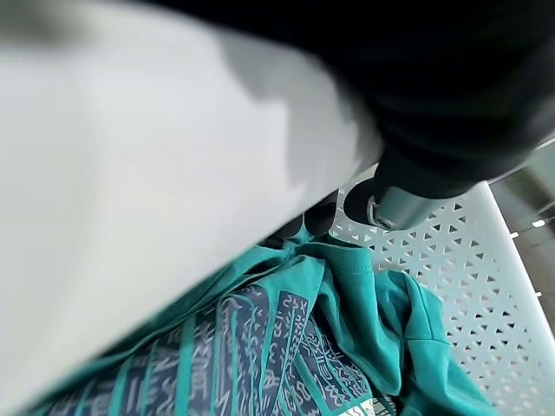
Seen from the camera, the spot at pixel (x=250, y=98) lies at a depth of five centimetres.
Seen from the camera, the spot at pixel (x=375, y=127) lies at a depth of seven centimetres.
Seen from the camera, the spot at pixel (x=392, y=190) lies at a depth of nine centimetres.
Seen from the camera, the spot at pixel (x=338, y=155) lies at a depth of seven centimetres.
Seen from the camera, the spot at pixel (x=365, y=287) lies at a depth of eighteen centimetres.
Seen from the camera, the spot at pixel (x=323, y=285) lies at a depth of eighteen centimetres.
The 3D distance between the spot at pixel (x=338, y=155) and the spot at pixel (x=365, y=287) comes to thirteen centimetres.
